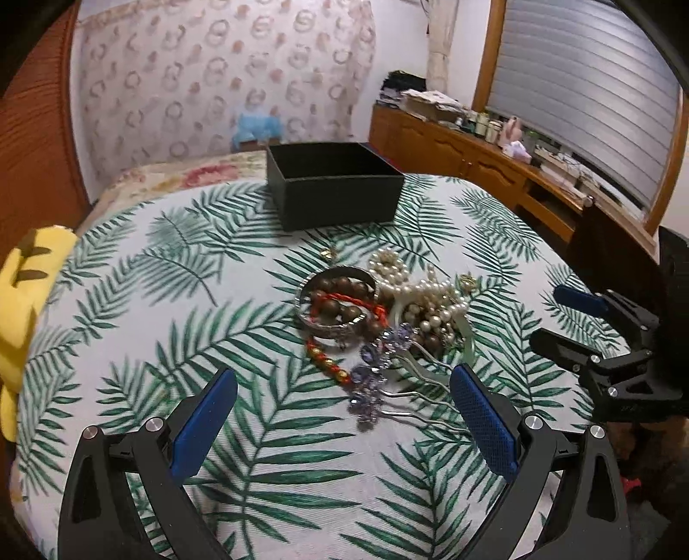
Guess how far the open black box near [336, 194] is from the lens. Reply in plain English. The camera's distance to the open black box near [336, 194] comes out to 24.0 cm.
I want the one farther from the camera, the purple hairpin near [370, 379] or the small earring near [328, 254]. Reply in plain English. Of the two, the purple hairpin near [370, 379] and the small earring near [328, 254], the farther is the small earring.
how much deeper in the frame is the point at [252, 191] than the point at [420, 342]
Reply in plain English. The difference in camera distance, the point at [252, 191] minus the point at [420, 342], is 13.5 cm.
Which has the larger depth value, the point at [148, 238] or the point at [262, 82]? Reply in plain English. Comparing the point at [148, 238] with the point at [262, 82], the object at greater depth is the point at [262, 82].
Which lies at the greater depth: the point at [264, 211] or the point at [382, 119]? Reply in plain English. Between the point at [264, 211] and the point at [382, 119], the object deeper in the scene is the point at [382, 119].
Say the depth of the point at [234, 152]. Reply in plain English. Seen from the camera, the point at [234, 152] lies at a depth of 168.4 cm.
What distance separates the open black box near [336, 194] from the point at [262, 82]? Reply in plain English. The straight-line distance between the open black box near [336, 194] and the point at [262, 82] is 199.2 cm.
